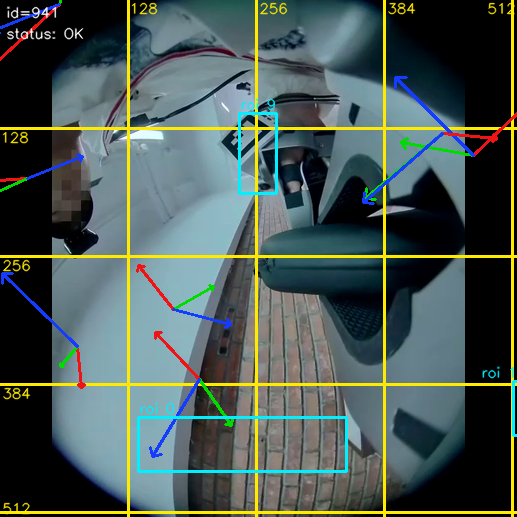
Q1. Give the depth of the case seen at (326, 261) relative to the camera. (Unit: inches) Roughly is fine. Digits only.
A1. 3

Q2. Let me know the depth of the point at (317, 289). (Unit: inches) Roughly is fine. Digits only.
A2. 4

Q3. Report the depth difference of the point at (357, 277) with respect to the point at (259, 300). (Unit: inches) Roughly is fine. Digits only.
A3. -21

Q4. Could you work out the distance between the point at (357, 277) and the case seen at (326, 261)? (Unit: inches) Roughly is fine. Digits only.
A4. 1

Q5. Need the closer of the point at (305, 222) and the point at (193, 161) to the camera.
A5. point at (305, 222)

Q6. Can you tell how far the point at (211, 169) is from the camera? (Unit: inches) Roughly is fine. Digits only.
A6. 98

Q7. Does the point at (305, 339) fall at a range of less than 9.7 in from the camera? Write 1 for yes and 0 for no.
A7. 0

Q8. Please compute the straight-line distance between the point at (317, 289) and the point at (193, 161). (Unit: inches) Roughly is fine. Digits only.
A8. 143

